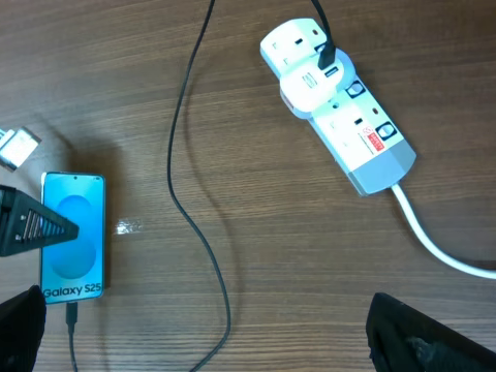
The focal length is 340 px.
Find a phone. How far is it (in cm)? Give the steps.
Pixel: (72, 190)
Endpoints: (71, 301), (73, 174)
Span in pixels = √((73 - 71)² + (301 - 174)²) = 127 px
Real span ≈ 14.2 cm
Depth = focal length × real span / span in pixels = 340 × 14.2 / 127 = 38.0 cm
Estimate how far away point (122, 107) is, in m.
0.425
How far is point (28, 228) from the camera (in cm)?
33.4
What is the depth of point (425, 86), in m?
0.359
